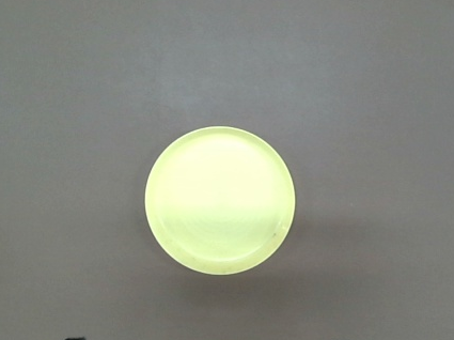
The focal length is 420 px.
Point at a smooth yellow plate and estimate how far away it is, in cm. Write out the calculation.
Pixel: (219, 195)
Edge pixels: (145, 200), (294, 200)
Size in the image = 294 - 145 = 149 px
Actual size ~ 18.6 cm
Distance from the camera = focal length * actual size / size in the image = 420 * 18.6 / 149 = 52.4 cm
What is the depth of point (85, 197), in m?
0.53
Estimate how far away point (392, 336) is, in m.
0.56
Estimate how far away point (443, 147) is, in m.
0.52
